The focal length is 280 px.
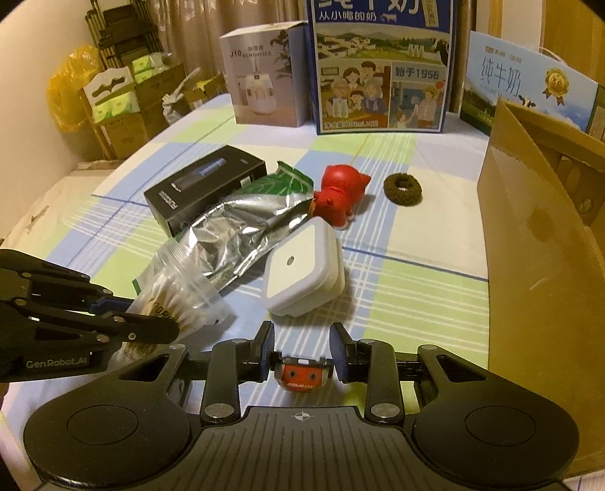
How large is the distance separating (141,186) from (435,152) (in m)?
0.448

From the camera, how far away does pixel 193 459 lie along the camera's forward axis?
0.134ft

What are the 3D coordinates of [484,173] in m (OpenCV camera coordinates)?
(0.215, -0.104, 0.272)

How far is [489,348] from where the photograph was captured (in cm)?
17.8

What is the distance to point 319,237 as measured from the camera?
196 mm

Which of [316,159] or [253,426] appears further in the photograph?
[316,159]

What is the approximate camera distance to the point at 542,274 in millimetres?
116

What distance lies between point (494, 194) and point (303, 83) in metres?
0.339

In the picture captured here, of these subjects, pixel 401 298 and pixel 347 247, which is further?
pixel 347 247

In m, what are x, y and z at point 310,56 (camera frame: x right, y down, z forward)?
(0.012, -0.291, 0.326)

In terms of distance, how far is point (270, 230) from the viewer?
0.785 feet

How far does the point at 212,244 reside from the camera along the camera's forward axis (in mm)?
224

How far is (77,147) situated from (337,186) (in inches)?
66.90

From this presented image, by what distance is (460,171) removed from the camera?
334 millimetres

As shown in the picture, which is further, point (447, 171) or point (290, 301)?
point (447, 171)

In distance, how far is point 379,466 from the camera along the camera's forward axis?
4.0 centimetres

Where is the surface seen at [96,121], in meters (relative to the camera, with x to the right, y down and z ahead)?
(-0.888, -0.605, 0.876)

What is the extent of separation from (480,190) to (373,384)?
12.36 inches

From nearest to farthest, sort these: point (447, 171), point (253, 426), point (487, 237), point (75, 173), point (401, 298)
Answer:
point (253, 426) → point (401, 298) → point (487, 237) → point (447, 171) → point (75, 173)

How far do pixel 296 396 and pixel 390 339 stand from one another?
0.079 meters

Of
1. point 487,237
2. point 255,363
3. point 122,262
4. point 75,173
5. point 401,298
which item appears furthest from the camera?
point 75,173

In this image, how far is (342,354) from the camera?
0.337 ft

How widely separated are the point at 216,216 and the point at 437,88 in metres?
0.390
